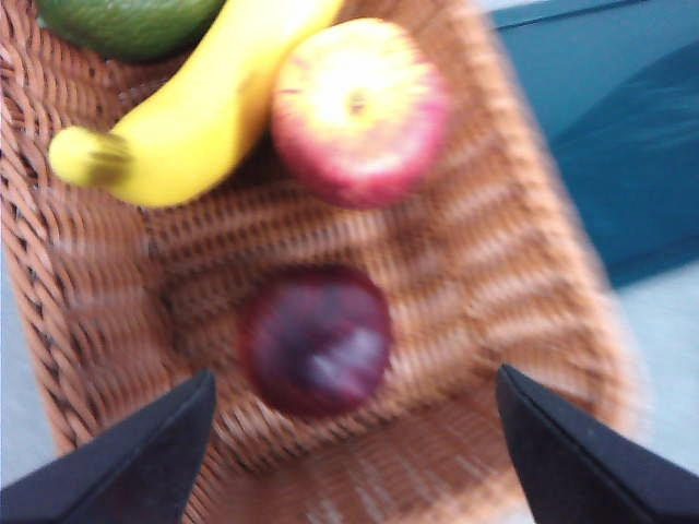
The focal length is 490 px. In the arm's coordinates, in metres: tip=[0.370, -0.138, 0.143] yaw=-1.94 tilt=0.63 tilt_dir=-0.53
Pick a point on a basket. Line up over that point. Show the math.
Basket: at (492, 274)
Spot straight below the gripper: (346, 386)
Error right in the picture ≈ 0.068 m
Error up in the picture ≈ 0.049 m
Picture right, in the arm's axes = (cos(yaw), sin(yaw)) = (cos(-1.94), sin(-1.94)) = (-0.361, -0.933)
Picture up, in the arm's axes = (-sin(yaw), cos(yaw)) = (0.933, -0.361)
Move = error right × picture right + error up × picture up = 0.068 × (-0.361, -0.933) + 0.049 × (0.933, -0.361) = (0.021, -0.081) m
New position = tip + move = (0.370, -0.138) + (0.021, -0.081) = (0.391, -0.219) m
Length of the move = √(0.021² + (-0.081)²) = 0.084 m
Lined up before the move (within 0.02 m)? 0.084 ≥ 0.02, so no
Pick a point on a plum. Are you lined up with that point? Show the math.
Plum: at (318, 342)
Spot straight below the gripper: (346, 386)
Error right in the picture ≈ -0.010 m
Error up in the picture ≈ 0.014 m
Picture right, in the arm's axes = (cos(yaw), sin(yaw)) = (cos(-1.94), sin(-1.94)) = (-0.361, -0.933)
Picture up, in the arm's axes = (-sin(yaw), cos(yaw)) = (0.933, -0.361)
Move = error right × picture right + error up × picture up = -0.010 × (-0.361, -0.933) + 0.014 × (0.933, -0.361) = (0.017, 0.004) m
New position = tip + move = (0.370, -0.138) + (0.017, 0.004) = (0.387, -0.134) m
Length of the move = √(0.017² + 0.004²) = 0.017 m
Lined up (within 0.02 m)? 0.017 < 0.02, so yes
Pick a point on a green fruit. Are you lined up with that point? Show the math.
Green fruit: at (132, 22)
Spot straight below the gripper: (346, 386)
Error right in the picture ≈ -0.086 m
Error up in the picture ≈ 0.145 m
Picture right, in the arm's axes = (cos(yaw), sin(yaw)) = (cos(-1.94), sin(-1.94)) = (-0.361, -0.933)
Picture up, in the arm's axes = (-sin(yaw), cos(yaw)) = (0.933, -0.361)
Move = error right × picture right + error up × picture up = -0.086 × (-0.361, -0.933) + 0.145 × (0.933, -0.361) = (0.166, 0.028) m
New position = tip + move = (0.370, -0.138) + (0.166, 0.028) = (0.536, -0.110) m
Length of the move = √(0.166² + 0.028²) = 0.168 m
Lined up (within 0.02 m)? 0.168 ≥ 0.02, so no
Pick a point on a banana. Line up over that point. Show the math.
Banana: at (198, 121)
Spot straight below the gripper: (346, 386)
Error right in the picture ≈ -0.056 m
Error up in the picture ≈ 0.096 m
Picture right, in the arm's axes = (cos(yaw), sin(yaw)) = (cos(-1.94), sin(-1.94)) = (-0.361, -0.933)
Picture up, in the arm's axes = (-sin(yaw), cos(yaw)) = (0.933, -0.361)
Move = error right × picture right + error up × picture up = -0.056 × (-0.361, -0.933) + 0.096 × (0.933, -0.361) = (0.110, 0.018) m
New position = tip + move = (0.370, -0.138) + (0.110, 0.018) = (0.480, -0.120) m
Length of the move = √(0.110² + 0.018²) = 0.111 m
Lined up before the move (within 0.02 m)? 0.111 ≥ 0.02, so no
